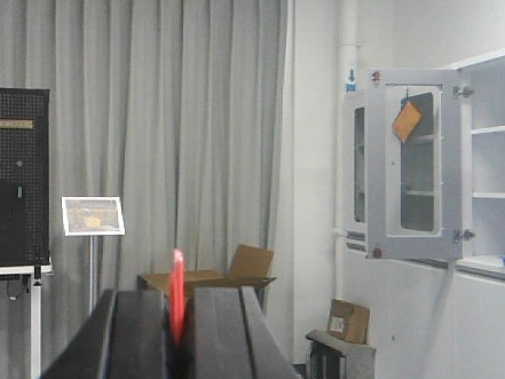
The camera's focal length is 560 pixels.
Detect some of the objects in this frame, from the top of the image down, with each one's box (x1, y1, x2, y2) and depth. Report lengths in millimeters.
orange tag: [392, 101, 421, 143]; 2434 mm
sign stand: [62, 197, 125, 314]; 2716 mm
open cardboard box: [139, 244, 275, 298]; 3055 mm
small cardboard box: [328, 299, 370, 345]; 2982 mm

